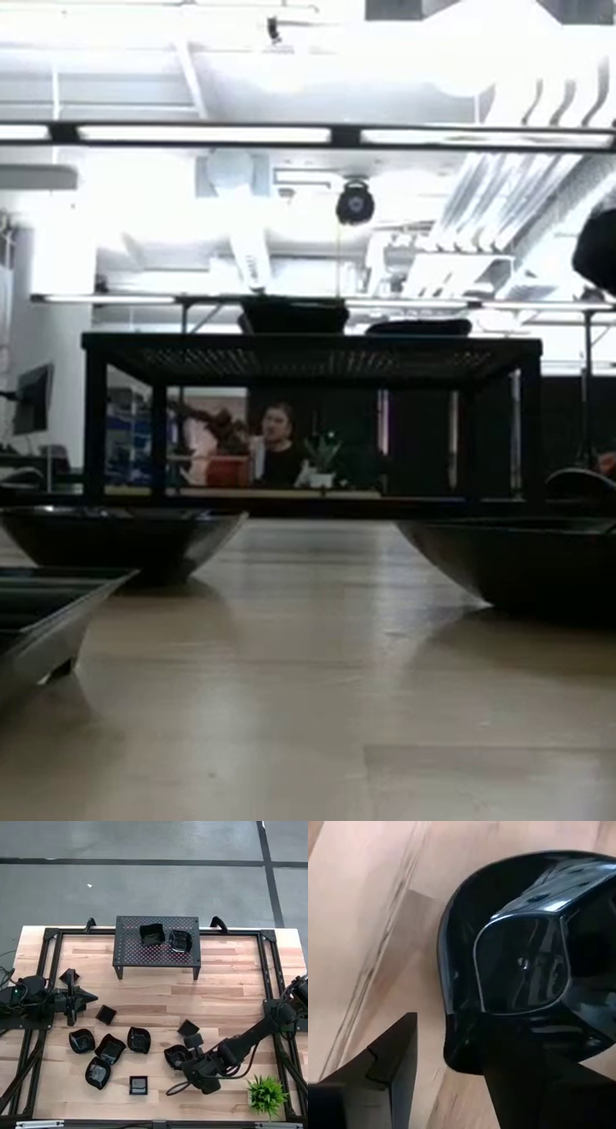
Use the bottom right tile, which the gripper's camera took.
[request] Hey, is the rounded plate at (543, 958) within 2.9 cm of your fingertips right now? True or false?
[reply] False.
